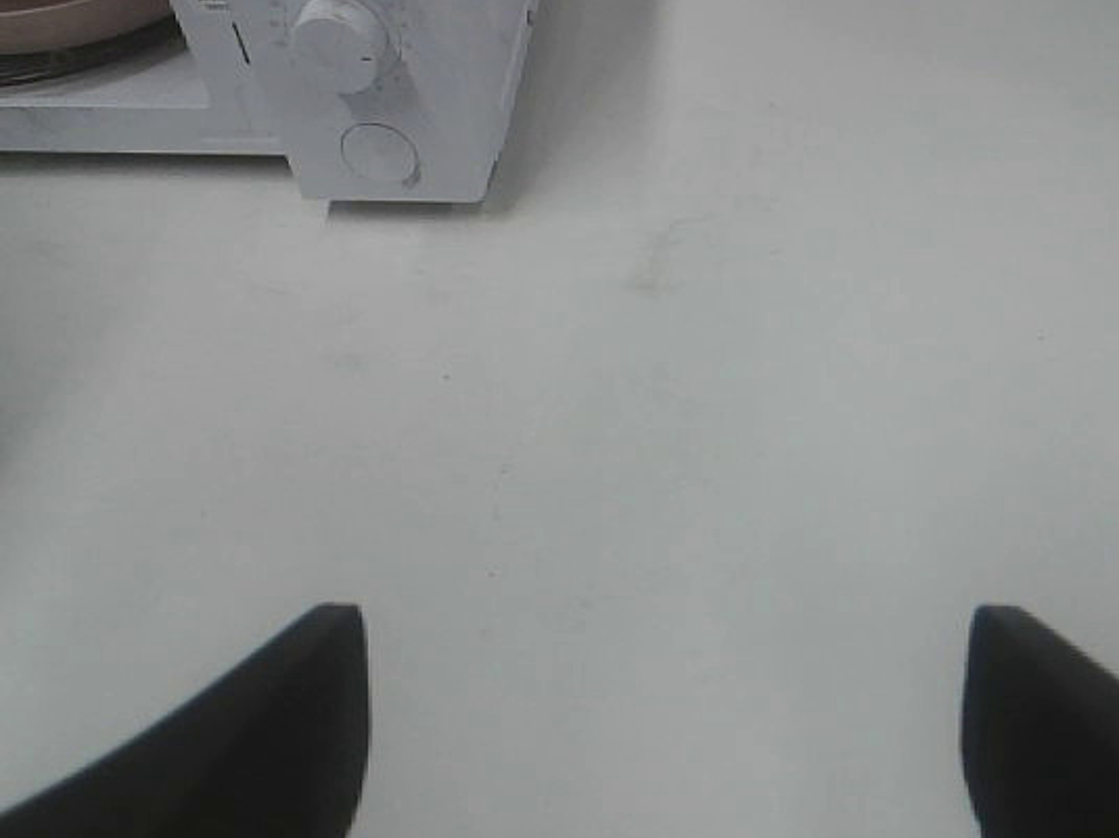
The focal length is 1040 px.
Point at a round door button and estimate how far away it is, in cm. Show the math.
Location: (341, 47)
Edges: (305, 77), (371, 10)
Apparent size = sqrt((371 - 305)**2 + (77 - 10)**2) = 94 px
True size ~ 4.1 cm
Depth = focal length * true size / apparent size = 1040 * 4.1 / 94 = 45.4 cm
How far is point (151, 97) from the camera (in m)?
0.53
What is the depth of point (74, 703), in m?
0.37
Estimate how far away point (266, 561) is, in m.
0.41
